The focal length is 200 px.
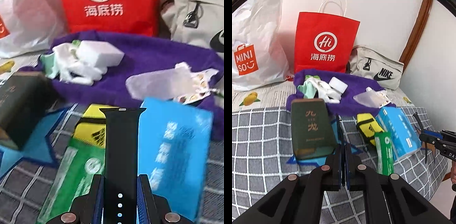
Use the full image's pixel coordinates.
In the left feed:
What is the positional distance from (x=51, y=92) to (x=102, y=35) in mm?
210

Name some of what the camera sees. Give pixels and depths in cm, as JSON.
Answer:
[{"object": "black watch strap", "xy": [121, 143], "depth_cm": 12.0}]

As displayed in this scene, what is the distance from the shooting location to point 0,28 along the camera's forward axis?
0.42 m

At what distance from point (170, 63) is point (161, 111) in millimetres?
197

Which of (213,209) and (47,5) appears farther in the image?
(47,5)

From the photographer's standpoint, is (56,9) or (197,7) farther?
(56,9)

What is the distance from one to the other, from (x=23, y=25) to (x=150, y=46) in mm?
316

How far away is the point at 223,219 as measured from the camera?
0.17 meters

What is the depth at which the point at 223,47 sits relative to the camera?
0.34m

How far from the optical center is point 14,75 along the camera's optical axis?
12.51 inches

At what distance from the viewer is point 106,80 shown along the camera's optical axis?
0.36 m

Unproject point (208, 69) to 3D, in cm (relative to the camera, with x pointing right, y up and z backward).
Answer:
(16.1, 7.4, -29.3)

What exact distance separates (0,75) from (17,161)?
308mm

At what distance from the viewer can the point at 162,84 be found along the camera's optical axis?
32.6 centimetres

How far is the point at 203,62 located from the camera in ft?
1.14

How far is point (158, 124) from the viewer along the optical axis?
0.20 m

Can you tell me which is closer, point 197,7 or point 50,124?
point 50,124

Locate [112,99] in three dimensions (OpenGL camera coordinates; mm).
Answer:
(2, 18, -280)
